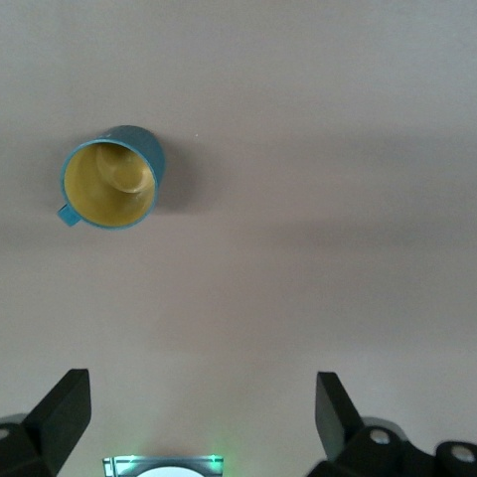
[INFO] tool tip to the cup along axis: 0.277 metres
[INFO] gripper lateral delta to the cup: Left 0.120 metres
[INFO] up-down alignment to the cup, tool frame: Up 0.099 metres
